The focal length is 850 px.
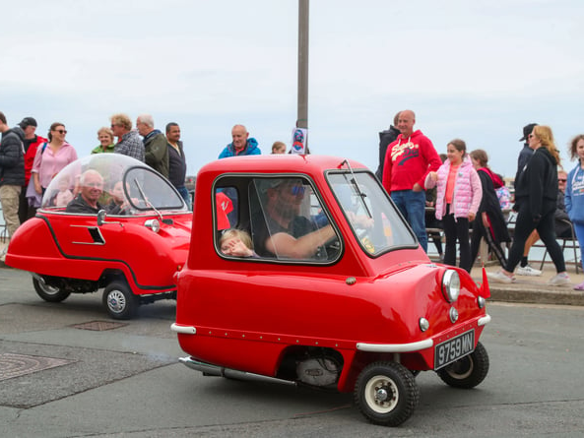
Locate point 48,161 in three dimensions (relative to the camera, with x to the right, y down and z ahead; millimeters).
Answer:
(-3862, -907, 13434)

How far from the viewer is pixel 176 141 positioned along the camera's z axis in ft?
44.4

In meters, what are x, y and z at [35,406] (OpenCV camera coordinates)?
(-1.68, 1.24, 5.56)

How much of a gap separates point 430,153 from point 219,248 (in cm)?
626

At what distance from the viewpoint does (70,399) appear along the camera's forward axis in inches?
227

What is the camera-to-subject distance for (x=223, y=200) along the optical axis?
234 inches

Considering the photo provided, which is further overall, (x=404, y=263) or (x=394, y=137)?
(x=394, y=137)

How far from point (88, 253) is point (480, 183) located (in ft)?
17.8

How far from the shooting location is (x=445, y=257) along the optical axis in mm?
12086

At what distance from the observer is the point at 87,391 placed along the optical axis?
19.6 ft

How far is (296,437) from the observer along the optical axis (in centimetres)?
490

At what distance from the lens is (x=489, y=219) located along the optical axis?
43.3 feet

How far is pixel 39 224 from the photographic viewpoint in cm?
962

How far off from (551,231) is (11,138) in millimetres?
8441

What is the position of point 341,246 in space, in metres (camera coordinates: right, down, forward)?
(0.31, 0.18, 5.42)

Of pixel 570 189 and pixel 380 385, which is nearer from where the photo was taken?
pixel 380 385

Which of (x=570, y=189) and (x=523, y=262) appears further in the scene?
(x=523, y=262)

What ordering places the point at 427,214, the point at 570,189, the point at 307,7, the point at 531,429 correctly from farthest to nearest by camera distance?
1. the point at 427,214
2. the point at 307,7
3. the point at 570,189
4. the point at 531,429

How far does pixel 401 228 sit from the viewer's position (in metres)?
6.10

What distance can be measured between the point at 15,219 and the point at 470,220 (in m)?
7.40

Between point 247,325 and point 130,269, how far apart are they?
11.8ft

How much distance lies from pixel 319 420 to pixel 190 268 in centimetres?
144

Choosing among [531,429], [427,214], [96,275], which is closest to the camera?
[531,429]
